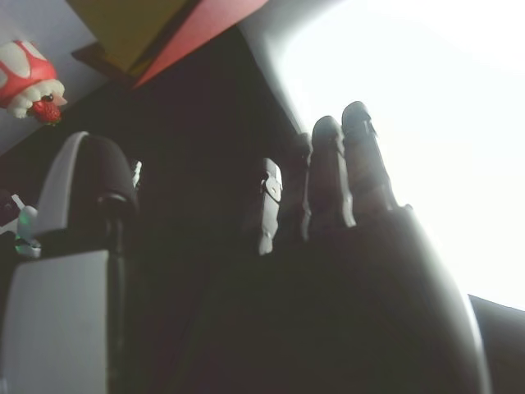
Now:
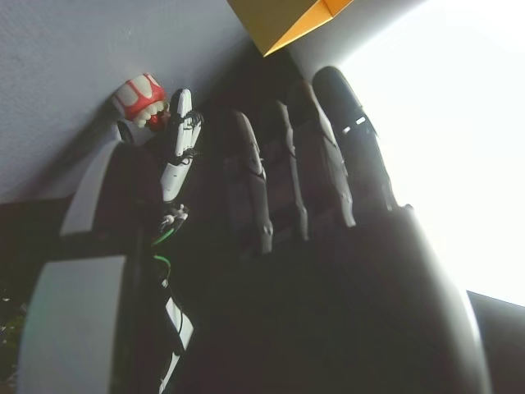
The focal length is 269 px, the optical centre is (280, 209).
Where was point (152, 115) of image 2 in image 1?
[34, 101]
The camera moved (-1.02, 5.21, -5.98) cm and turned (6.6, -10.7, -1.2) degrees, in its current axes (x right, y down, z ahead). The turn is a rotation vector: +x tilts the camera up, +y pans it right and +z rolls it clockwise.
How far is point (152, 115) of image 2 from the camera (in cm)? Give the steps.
In image 1: (34, 101)
Lens distortion: too large to triangulate
Depth ≈ 37.3 cm
